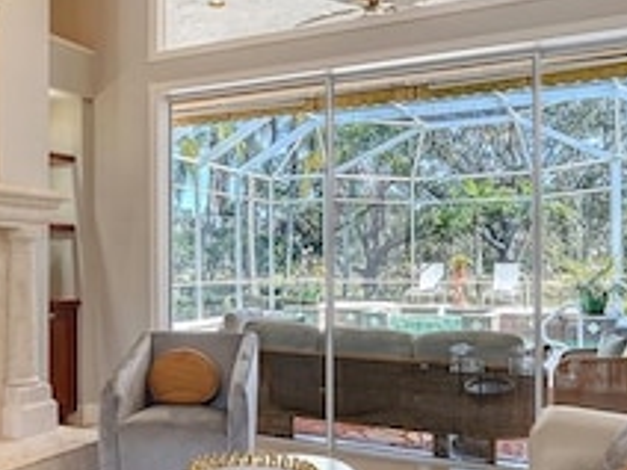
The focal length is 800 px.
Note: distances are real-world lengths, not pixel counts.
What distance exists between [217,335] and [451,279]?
1435 millimetres

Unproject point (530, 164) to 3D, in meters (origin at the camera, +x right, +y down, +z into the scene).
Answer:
(1.12, -0.38, 4.71)

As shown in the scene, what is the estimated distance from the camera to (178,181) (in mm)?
5396

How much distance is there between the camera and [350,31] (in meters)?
4.90

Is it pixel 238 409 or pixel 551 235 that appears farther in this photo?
pixel 551 235

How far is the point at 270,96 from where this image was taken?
5210 mm

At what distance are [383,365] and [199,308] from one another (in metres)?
1.29

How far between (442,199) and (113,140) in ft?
7.17

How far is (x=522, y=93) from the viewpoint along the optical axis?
4.72m

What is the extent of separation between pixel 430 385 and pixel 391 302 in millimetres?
528

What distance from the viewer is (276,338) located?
5.15 m

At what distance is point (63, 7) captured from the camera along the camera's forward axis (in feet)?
18.2

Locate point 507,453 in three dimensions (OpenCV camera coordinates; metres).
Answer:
(1.01, 1.21, 4.69)

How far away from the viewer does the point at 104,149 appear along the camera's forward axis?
541 cm

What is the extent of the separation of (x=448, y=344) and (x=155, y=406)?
1755mm

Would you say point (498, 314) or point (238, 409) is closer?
point (238, 409)

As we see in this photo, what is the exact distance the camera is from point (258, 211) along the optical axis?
17.5 feet

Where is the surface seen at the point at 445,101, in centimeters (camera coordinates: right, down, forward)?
(70, -76, 487)

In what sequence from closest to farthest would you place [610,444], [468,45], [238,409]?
[610,444], [238,409], [468,45]

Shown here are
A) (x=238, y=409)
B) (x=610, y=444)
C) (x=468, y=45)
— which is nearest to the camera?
(x=610, y=444)

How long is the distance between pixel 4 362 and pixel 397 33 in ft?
9.54

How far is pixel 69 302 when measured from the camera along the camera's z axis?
17.6ft
